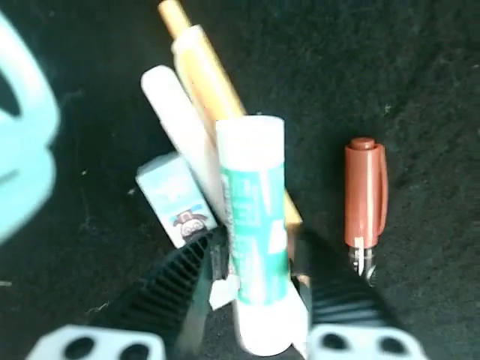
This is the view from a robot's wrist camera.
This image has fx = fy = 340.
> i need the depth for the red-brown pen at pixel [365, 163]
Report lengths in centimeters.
around 12.4 cm
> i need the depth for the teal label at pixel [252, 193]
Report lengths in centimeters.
around 11.0 cm
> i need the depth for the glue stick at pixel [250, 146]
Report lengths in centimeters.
around 10.7 cm
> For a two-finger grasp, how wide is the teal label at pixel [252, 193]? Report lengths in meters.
around 0.020 m
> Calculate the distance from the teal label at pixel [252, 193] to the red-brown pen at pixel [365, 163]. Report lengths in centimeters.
around 4.5 cm
